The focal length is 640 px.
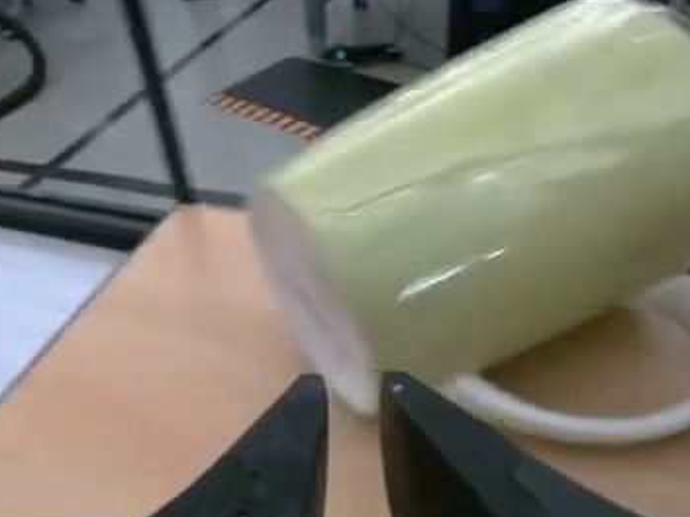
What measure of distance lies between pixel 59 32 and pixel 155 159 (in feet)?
5.384

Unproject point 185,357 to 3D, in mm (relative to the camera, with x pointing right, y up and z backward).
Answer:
(-57, -35, -220)

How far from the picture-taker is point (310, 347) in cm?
20.3

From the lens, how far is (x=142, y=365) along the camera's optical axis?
0.218 metres

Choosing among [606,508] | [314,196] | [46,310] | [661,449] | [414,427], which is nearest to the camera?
[606,508]

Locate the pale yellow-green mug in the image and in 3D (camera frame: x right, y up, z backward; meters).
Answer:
[518,188], at (0.042, 0.017, -0.159)

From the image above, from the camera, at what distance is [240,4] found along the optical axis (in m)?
3.384

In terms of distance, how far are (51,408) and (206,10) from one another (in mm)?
3473

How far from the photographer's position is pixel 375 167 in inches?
6.24

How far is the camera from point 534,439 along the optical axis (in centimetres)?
18.6

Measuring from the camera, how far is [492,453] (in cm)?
7.4

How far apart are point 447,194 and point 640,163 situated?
48 mm

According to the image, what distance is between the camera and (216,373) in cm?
21.3

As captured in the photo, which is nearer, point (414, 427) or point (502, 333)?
point (414, 427)

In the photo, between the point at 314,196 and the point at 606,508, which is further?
the point at 314,196

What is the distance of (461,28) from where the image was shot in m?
2.239

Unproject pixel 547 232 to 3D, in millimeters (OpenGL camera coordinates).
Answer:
(50, 6, -162)

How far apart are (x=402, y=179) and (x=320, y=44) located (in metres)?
2.758
